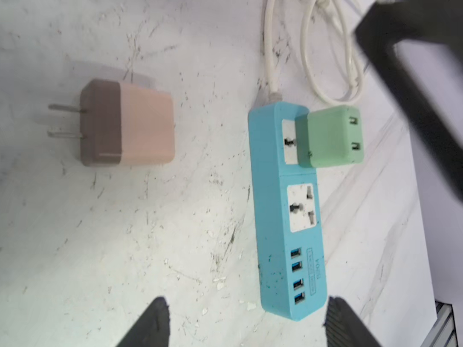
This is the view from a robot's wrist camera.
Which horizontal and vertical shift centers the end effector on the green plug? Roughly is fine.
Slide 0.06 m to the right and 0.00 m up.
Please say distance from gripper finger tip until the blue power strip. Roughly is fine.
0.14 m.
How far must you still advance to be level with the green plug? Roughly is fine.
The green plug is 0.14 m ahead.
